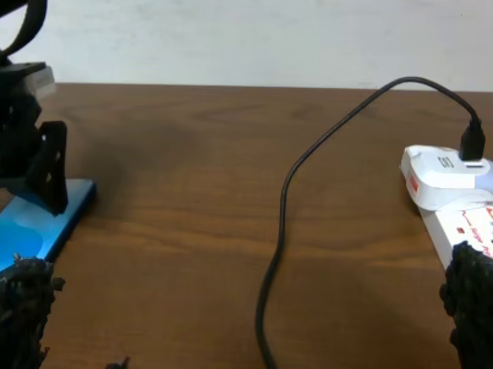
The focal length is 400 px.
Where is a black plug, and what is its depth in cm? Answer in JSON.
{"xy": [474, 138], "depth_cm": 32.5}
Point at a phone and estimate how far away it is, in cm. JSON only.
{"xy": [27, 233], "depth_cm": 33.8}
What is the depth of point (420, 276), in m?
0.30
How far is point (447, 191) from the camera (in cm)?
31.8
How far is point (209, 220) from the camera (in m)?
0.36
